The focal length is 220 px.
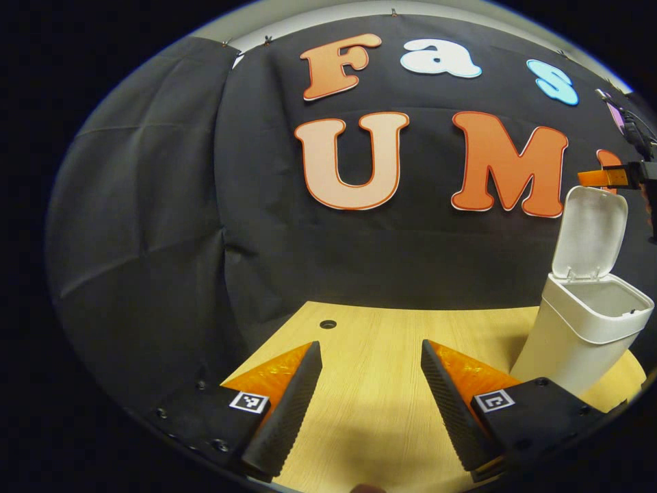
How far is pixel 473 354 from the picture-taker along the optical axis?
0.408m

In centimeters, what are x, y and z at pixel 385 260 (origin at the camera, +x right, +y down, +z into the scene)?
(16.4, 4.6, 61.4)

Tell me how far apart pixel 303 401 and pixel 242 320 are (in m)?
0.612

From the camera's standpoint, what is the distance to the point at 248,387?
81 mm

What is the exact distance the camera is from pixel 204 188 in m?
0.489

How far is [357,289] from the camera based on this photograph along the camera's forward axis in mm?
688

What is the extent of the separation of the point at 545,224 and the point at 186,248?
96.2 centimetres

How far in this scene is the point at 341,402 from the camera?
0.347 metres

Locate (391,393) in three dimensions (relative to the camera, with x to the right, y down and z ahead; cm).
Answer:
(11.7, 35.5, 35.2)

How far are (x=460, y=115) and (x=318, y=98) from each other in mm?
390

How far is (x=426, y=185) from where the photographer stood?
1.612 ft

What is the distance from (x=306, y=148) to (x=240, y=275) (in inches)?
17.64

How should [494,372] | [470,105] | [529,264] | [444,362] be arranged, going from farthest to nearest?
[529,264] > [470,105] > [444,362] > [494,372]

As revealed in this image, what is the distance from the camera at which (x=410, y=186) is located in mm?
508

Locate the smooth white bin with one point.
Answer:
(581, 329)

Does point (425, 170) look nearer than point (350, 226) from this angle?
Yes

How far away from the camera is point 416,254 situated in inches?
22.61

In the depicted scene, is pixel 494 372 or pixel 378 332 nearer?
pixel 494 372
